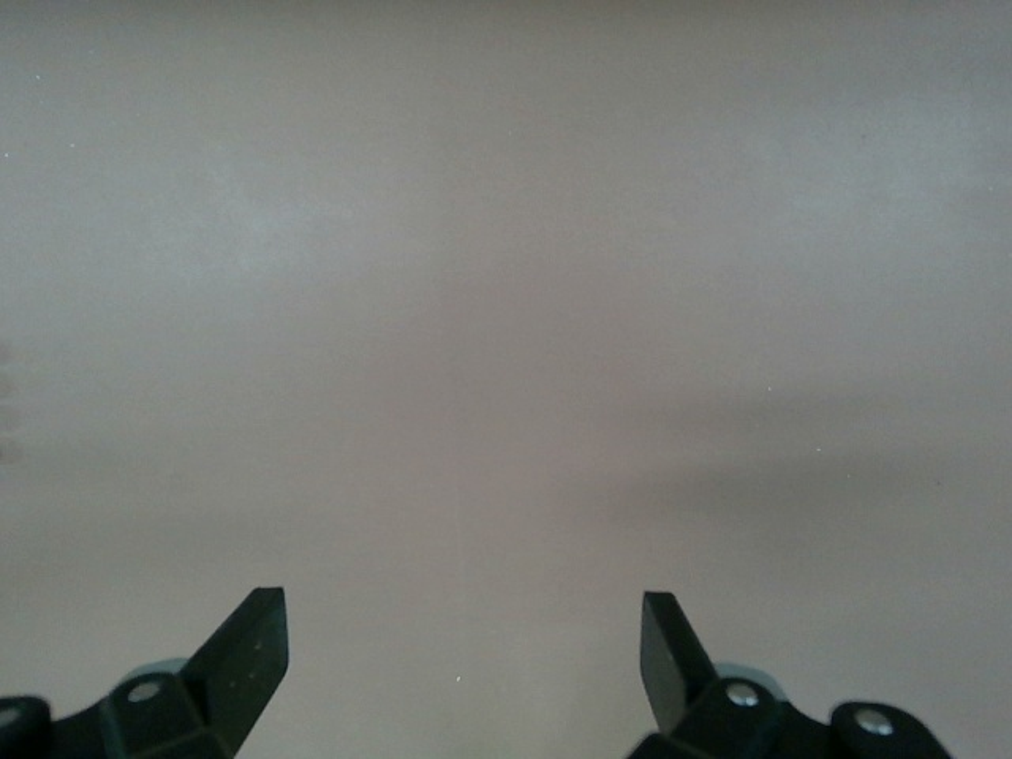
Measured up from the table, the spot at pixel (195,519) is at 0 centimetres.
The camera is 57 centimetres above the table.
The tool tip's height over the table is 41 centimetres.
